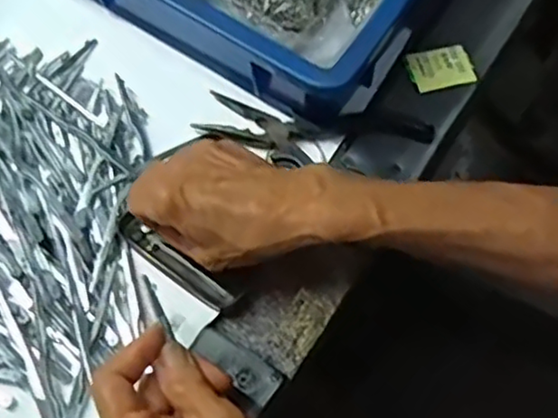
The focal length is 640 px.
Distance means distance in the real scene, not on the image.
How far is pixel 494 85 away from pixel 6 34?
44.23 inches

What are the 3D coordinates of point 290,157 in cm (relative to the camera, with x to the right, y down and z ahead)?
(0.8, -3.4, 42.9)

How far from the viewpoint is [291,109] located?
0.460 m

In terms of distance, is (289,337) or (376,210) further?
(289,337)

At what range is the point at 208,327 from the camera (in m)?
0.383

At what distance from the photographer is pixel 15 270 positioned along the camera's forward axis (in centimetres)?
39.2

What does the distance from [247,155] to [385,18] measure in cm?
12.5

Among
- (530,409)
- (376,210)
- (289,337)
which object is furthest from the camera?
(530,409)

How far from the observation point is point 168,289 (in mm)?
407

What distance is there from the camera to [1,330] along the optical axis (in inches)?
15.03

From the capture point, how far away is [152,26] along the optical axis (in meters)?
0.505

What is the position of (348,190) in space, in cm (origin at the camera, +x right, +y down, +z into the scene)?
(3.8, -1.0, 34.9)

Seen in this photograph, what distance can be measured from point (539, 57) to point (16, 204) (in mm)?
1208

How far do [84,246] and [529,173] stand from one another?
1.006 meters

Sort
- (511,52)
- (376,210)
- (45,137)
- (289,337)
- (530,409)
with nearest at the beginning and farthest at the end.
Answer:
(376,210) → (289,337) → (45,137) → (530,409) → (511,52)

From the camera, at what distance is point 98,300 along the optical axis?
15.24 inches

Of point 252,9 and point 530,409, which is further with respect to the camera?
point 530,409

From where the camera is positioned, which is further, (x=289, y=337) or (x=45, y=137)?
(x=45, y=137)

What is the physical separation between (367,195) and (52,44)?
0.295 metres

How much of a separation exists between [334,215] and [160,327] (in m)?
0.106

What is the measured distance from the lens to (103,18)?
1.674ft

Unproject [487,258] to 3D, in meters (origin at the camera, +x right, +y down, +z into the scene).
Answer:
(0.113, 0.027, 0.349)

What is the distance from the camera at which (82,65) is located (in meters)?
0.482
